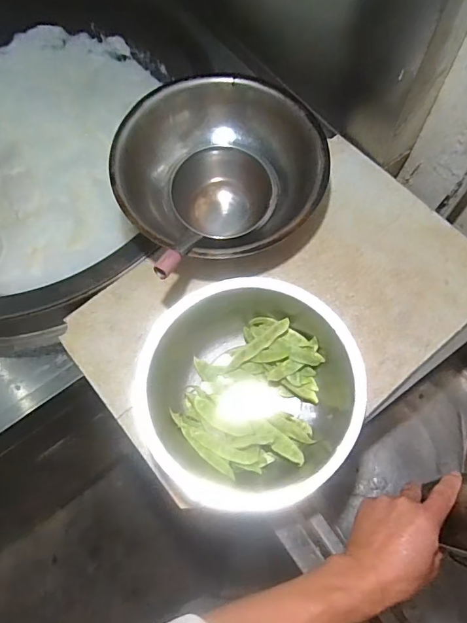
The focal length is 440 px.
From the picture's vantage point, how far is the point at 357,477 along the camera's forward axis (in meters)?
0.77

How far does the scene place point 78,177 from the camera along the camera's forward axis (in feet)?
2.88

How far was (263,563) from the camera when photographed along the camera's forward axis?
1.15m

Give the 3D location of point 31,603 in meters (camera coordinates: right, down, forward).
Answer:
(-0.545, 0.787, 1.186)

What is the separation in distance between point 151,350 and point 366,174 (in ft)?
1.59

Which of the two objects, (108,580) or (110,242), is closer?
(110,242)

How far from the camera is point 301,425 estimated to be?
59.5cm

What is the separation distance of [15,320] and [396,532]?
24.05 inches

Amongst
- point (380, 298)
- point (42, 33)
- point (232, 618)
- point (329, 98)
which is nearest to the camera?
point (232, 618)

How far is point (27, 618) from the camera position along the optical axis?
1172 millimetres

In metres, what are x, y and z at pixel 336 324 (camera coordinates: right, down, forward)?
(0.132, 0.016, 0.564)

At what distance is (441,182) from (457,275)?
0.20 metres

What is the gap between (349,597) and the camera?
38.6 centimetres

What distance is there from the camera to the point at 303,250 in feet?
2.33

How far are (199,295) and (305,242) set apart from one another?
22.4cm

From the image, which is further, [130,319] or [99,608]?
[99,608]

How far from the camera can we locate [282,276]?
69.9 centimetres

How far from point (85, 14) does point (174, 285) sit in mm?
685

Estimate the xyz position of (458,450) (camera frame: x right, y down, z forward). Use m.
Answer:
(0.401, 0.248, 0.782)

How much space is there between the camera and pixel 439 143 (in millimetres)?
731

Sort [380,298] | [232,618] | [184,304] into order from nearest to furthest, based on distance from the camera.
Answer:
1. [232,618]
2. [184,304]
3. [380,298]

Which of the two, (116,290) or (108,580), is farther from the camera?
(108,580)

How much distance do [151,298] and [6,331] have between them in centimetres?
24.3
